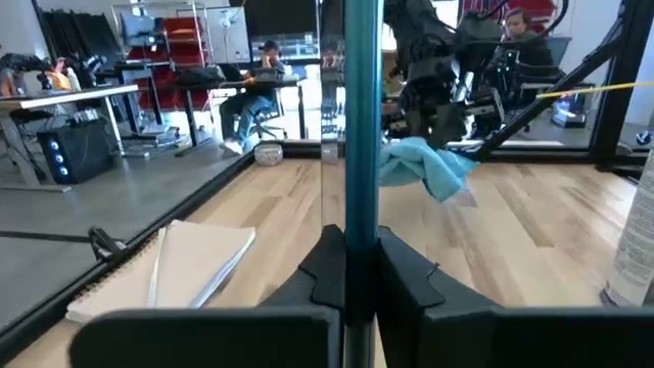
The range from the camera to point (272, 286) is 35 cm.
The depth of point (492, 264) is 38 cm.
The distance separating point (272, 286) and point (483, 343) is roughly 34 cm.
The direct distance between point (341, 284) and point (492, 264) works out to 37 cm.
